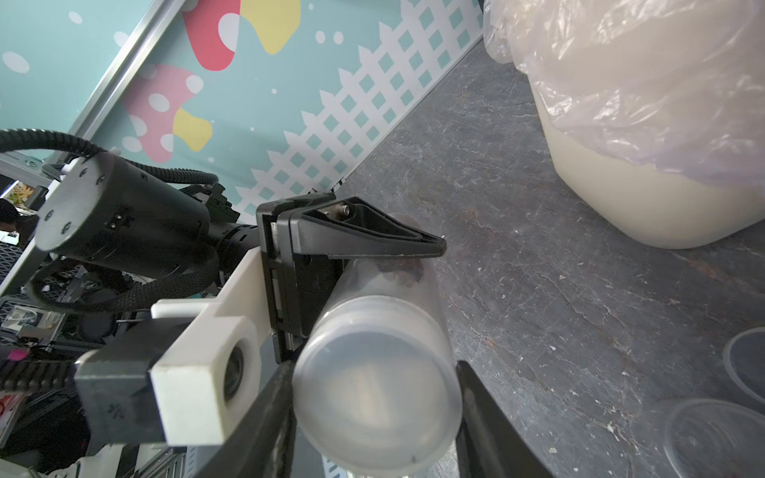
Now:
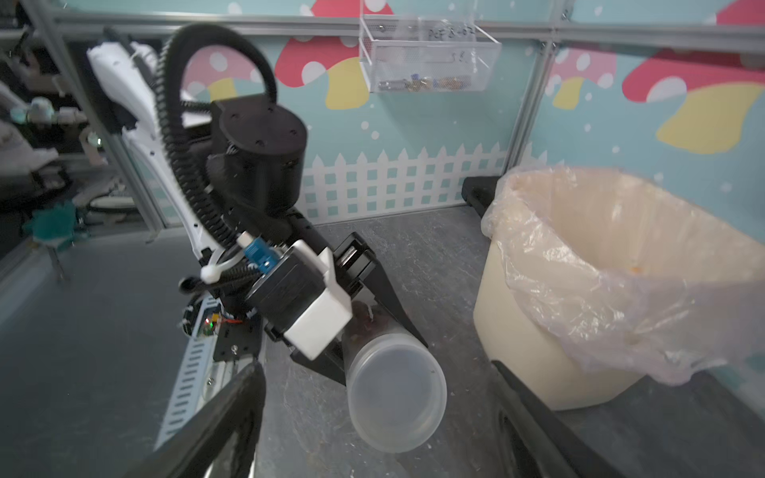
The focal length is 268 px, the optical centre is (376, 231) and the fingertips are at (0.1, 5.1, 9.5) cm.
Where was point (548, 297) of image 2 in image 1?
[634, 112]
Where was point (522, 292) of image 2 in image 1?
[584, 127]
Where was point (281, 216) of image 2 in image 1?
[208, 253]
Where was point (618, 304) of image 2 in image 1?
out of view
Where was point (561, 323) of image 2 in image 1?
[681, 144]
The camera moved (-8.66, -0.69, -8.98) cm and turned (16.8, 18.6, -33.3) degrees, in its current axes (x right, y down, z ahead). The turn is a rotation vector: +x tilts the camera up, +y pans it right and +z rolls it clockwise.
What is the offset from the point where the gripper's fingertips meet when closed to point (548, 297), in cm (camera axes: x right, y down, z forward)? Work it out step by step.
Match in image 1: (634, 112)
Lens distortion: small
With the camera's turn undone = (634, 112) rotated by (-16.8, -18.6, 33.3) degrees = (501, 311)
Shift in x = 501 − 548 = -47 px
Pixels from centre = 501 − 376 = 125 px
Depth = (focal length × move right − pixels from centre × move ahead) ÷ shift = (268 × (-8.66) − 125 × (-8.98)) ÷ (-47) = (-2320.88 − (-1122.5)) ÷ (-47) = -1198.38 ÷ (-47) = 25.5 cm
Right of the camera ≈ 16.4 cm
Down from the camera ≈ 5.9 cm
Offset = (right, down, depth) − fingertips = (16.4, 5.9, 25.5) − (0.1, 5.1, 9.5) = (16.3, 0.8, 16.0) cm
If I closed now, would that point be between the fingertips? no
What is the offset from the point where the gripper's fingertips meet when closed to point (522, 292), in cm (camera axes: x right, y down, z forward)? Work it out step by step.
Match in image 1: (584, 127)
Lens distortion: small
With the camera's turn undone = (584, 127) rotated by (-16.8, -18.6, 33.3) degrees = (469, 301)
Shift in x = 469 − 522 = -53 px
Pixels from centre = 469 − 376 = 93 px
Depth = (focal length × move right − pixels from centre × move ahead) ÷ shift = (268 × (-8.66) − 93 × (-8.98)) ÷ (-53) = (-2320.88 − (-835.14)) ÷ (-53) = -1485.74 ÷ (-53) = 28.0 cm
Right of the camera ≈ 15.3 cm
Down from the camera ≈ 5.9 cm
Offset = (right, down, depth) − fingertips = (15.3, 5.9, 28.0) − (0.1, 5.1, 9.5) = (15.2, 0.8, 18.5) cm
If I closed now, would that point be between the fingertips? no
